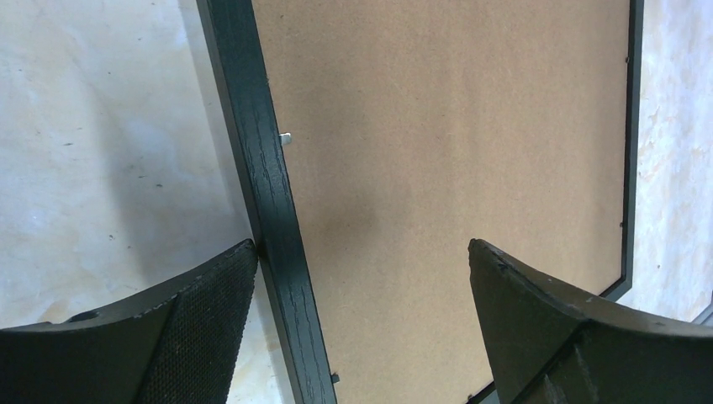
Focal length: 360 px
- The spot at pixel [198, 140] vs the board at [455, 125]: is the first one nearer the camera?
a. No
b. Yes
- b
